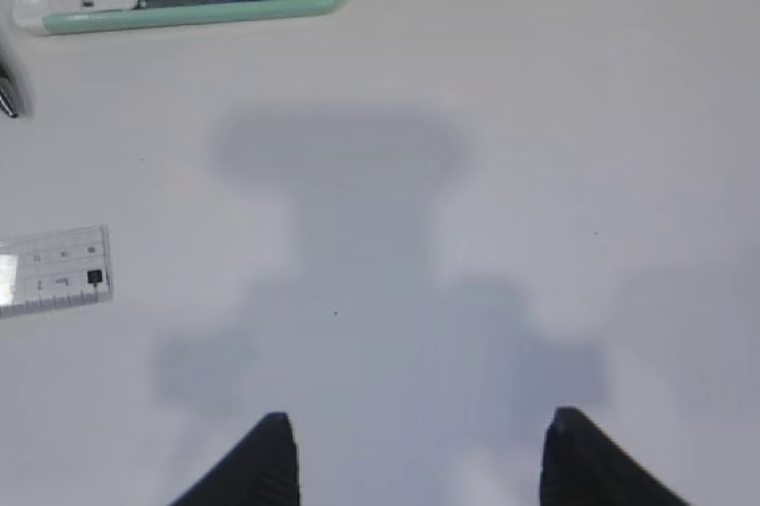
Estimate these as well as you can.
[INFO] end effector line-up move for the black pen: left by 16 centimetres, up by 4 centimetres
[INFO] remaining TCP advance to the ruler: 14 centimetres
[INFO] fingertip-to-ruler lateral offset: left by 13 centimetres
